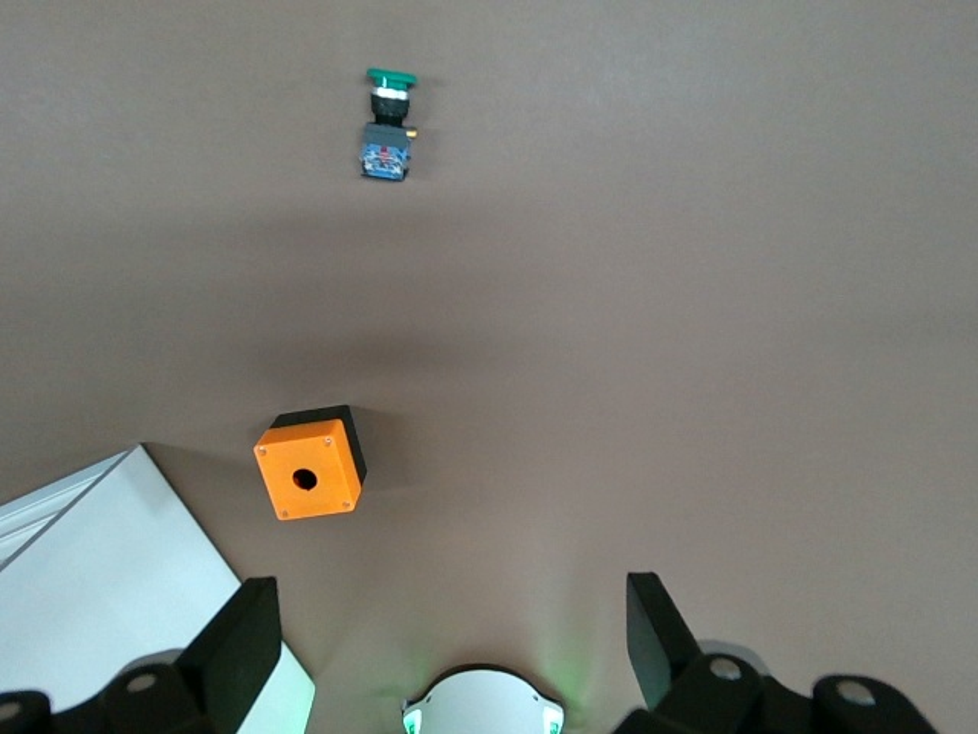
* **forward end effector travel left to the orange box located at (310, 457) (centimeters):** 34.2
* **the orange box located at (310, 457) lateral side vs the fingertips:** left
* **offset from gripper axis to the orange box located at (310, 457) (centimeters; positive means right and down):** [-14.2, 5.6]
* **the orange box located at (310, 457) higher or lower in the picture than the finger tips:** higher
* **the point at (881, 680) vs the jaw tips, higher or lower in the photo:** lower
